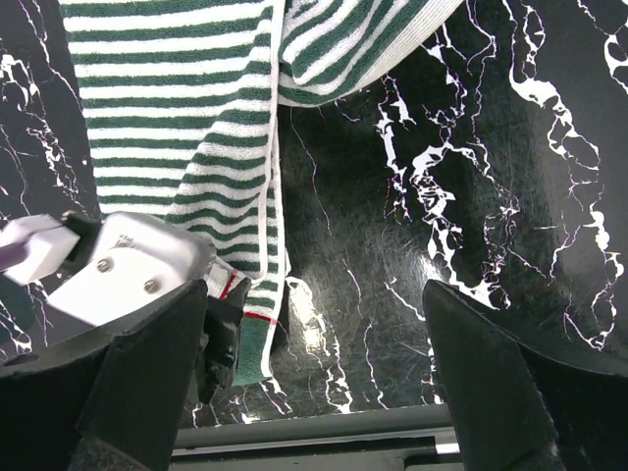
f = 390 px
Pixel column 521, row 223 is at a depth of 277mm.
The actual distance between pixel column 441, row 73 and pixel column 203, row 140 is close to 173mm.
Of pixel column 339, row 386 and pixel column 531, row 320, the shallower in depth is pixel column 531, row 320.
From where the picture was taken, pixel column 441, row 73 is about 260mm away.
